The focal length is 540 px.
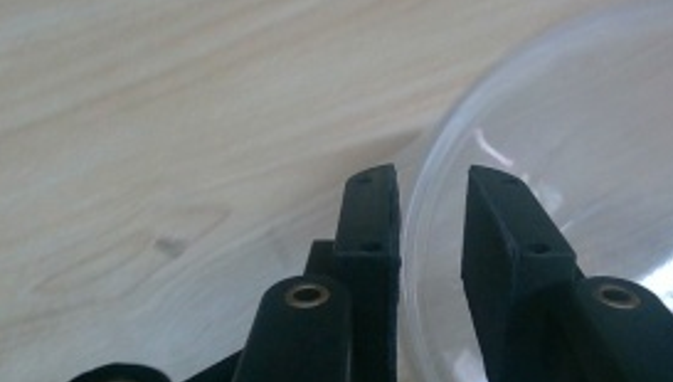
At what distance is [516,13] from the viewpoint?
22.7 cm

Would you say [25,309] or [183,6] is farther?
[183,6]

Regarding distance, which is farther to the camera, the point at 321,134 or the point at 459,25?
the point at 459,25

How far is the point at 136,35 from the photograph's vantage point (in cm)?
22.3

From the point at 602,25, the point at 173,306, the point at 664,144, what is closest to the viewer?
the point at 173,306

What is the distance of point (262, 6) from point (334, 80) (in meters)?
0.051

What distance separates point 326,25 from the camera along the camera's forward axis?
0.224 m

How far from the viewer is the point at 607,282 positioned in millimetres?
73

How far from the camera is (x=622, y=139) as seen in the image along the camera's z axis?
0.632 ft

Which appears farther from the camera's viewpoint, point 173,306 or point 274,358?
point 173,306

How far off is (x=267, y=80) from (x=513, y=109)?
0.096 metres

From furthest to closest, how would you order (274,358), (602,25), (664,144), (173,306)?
(602,25) > (664,144) > (173,306) > (274,358)

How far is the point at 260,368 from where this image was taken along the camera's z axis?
0.062m

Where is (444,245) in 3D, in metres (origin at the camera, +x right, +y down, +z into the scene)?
(0.036, 0.018, 0.174)

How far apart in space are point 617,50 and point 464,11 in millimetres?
66

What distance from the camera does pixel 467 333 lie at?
159mm

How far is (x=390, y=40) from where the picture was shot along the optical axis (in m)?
0.220

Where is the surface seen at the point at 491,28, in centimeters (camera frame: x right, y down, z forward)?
(6.6, -6.9, 22.3)

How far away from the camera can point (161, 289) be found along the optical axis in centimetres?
17.0

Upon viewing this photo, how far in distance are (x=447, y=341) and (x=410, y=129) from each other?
79 millimetres

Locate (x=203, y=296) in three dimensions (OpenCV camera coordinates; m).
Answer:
(-0.040, 0.033, 0.168)

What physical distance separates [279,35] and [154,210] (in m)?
0.088

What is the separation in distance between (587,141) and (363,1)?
111mm
